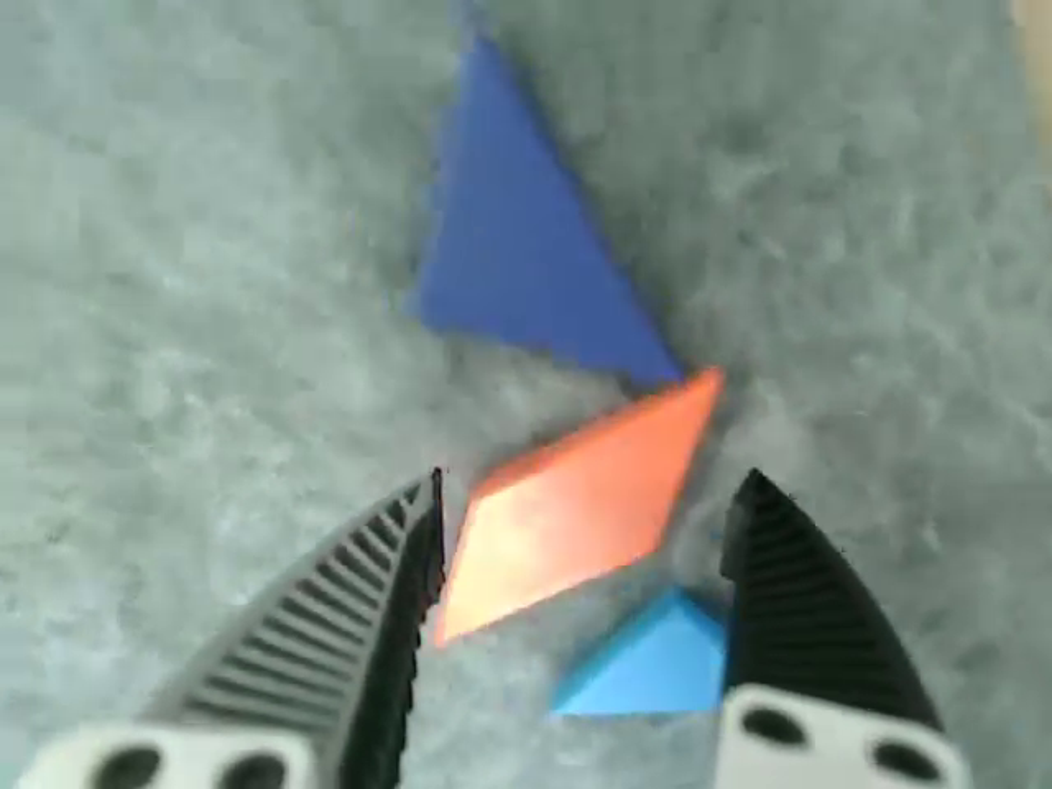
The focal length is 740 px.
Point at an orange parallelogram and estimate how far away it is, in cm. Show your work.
Position in the image: (576, 503)
Edges: (549, 444), (608, 573)
Apparent span = √((608 − 549)² + (573 − 444)²) = 142 px
True span ≈ 2.6 cm
Distance = focal length × true span ÷ apparent span = 740 × 2.6 ÷ 142 = 13.5 cm
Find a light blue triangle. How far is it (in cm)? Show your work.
Position in the image: (650, 668)
Edges: (637, 613), (639, 715)
Apparent span = √((639 − 637)² + (715 − 613)²) = 102 px
True span ≈ 2.1 cm
Distance = focal length × true span ÷ apparent span = 740 × 2.1 ÷ 102 = 15.2 cm
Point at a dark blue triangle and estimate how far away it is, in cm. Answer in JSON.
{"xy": [516, 247], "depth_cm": 12.1}
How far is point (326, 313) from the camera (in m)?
0.134
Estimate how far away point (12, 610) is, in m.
0.151
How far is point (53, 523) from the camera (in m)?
0.145
